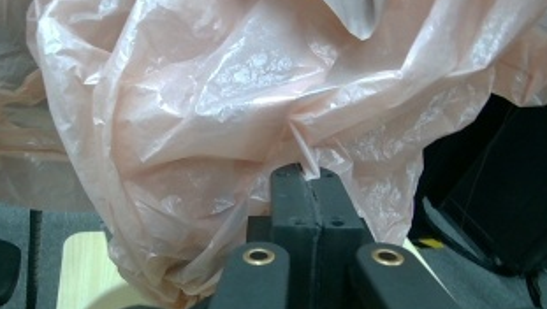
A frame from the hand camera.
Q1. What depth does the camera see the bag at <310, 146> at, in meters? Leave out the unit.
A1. 0.114

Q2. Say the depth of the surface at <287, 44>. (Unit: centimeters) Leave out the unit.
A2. 12.4

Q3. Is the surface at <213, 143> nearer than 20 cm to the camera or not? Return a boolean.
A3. true

